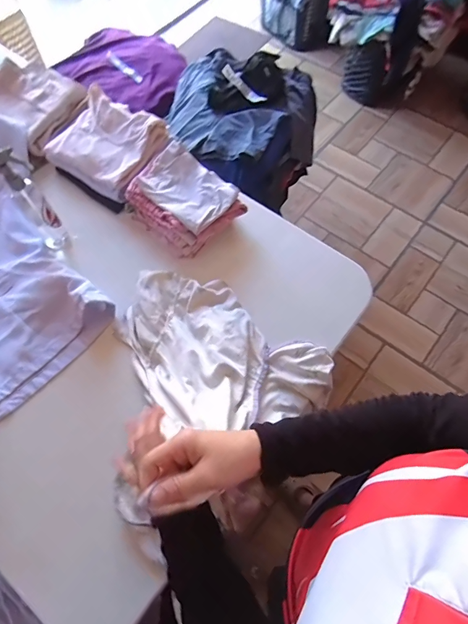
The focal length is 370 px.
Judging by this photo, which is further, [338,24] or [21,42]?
[338,24]

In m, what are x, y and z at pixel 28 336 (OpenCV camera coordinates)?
(-0.364, 0.045, 0.642)

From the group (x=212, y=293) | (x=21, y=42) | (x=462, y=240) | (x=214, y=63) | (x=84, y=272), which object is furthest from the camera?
(x=462, y=240)

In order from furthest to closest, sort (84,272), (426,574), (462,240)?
1. (462,240)
2. (84,272)
3. (426,574)

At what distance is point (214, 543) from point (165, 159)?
651 mm

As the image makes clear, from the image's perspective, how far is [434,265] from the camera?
5.163ft

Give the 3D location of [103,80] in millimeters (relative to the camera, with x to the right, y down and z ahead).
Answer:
(-433, -764, 1254)

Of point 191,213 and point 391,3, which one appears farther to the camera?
point 391,3

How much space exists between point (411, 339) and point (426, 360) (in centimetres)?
9.6

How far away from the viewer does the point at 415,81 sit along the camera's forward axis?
176.2 centimetres

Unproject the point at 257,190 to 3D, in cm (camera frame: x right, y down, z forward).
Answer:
(6.4, -32.7, 101.5)

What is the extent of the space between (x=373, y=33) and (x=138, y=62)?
101.9 centimetres

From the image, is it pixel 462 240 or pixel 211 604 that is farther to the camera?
pixel 462 240

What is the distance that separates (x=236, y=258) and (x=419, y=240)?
1.206m

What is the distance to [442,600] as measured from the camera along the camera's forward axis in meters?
0.190

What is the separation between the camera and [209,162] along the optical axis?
3.264ft

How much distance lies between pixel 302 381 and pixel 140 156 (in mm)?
541

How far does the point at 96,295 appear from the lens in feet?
2.068

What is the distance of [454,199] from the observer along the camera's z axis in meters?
1.726

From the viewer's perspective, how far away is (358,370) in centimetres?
137.8

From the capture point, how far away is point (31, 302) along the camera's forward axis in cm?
65.0

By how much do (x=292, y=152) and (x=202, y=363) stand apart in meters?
0.744

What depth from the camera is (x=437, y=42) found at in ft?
5.379
